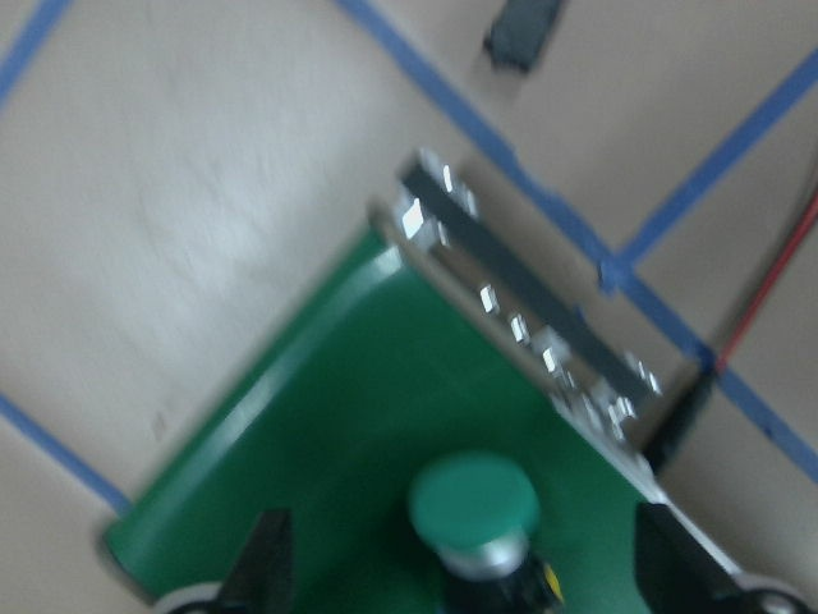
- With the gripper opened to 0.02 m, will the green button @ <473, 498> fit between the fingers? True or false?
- false
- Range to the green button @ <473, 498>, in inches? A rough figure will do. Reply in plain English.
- Looking through the camera, the green button @ <473, 498> is about 8 in away.
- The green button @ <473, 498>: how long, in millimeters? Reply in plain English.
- At full length, the green button @ <473, 498> measures close to 44 mm.
